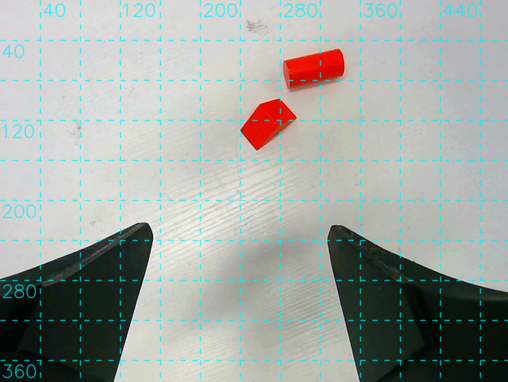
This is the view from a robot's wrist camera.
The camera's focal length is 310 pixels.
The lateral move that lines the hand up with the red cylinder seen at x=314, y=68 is 6 cm to the right.
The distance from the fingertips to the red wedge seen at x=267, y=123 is 14 cm.
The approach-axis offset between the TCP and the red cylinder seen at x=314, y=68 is 17 cm.
